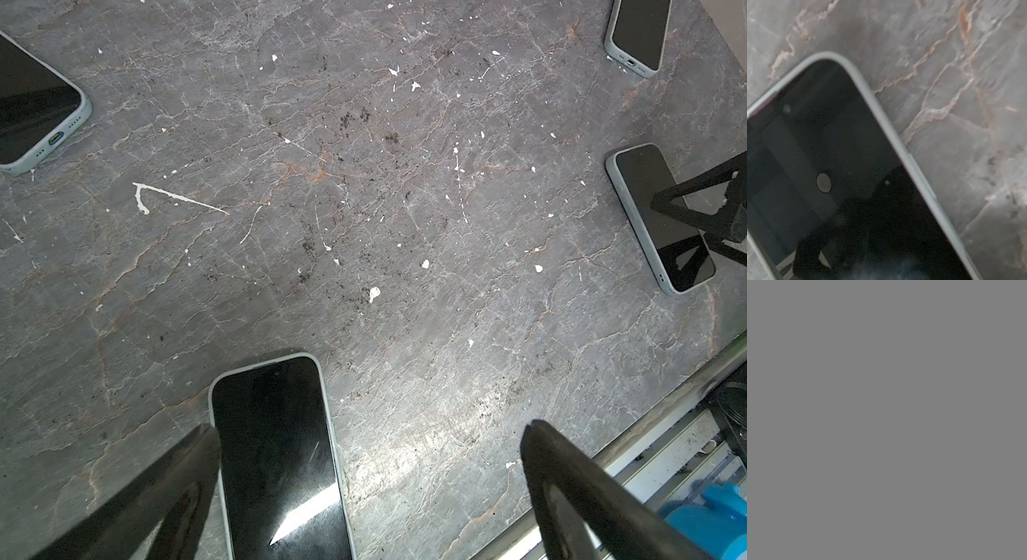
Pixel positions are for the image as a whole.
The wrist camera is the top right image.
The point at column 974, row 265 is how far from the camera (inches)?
4
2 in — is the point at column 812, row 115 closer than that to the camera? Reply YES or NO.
NO
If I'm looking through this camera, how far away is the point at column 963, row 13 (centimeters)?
10
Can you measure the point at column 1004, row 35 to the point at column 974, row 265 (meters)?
0.08
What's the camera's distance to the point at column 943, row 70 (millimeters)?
101
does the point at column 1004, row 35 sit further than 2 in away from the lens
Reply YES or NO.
YES
